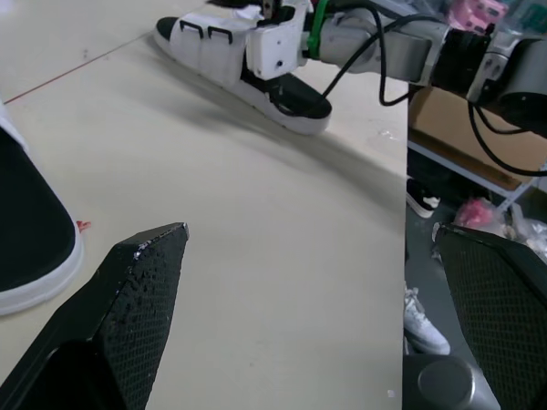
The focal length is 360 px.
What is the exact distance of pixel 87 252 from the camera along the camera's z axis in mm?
245

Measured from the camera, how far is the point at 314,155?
0.424m

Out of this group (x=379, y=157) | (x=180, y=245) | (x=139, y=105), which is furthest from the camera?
(x=379, y=157)

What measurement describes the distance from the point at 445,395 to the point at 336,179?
0.259m

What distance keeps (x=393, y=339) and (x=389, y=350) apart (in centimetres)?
1.2

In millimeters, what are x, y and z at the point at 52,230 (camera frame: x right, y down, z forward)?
(-135, 16, 222)

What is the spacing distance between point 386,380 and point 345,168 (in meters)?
0.245

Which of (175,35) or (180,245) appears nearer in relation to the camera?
(180,245)

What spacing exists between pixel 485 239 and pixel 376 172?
1.234 feet

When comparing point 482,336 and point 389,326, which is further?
point 389,326

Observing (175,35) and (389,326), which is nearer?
(389,326)

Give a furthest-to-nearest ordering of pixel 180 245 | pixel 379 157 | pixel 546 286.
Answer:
1. pixel 379 157
2. pixel 180 245
3. pixel 546 286

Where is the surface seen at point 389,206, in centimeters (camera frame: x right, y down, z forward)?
(13.3, 0.2, 40.7)

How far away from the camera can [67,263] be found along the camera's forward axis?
218 millimetres

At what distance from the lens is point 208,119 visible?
0.403 metres

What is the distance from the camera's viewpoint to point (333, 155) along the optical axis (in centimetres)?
44.0

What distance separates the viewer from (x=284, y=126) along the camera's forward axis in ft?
1.440

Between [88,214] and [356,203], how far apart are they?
0.257 meters

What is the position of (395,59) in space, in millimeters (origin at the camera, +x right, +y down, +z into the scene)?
(125, -149, 367)

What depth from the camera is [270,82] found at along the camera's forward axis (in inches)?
16.25

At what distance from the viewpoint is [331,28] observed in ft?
1.249

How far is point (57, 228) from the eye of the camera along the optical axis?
0.224 meters
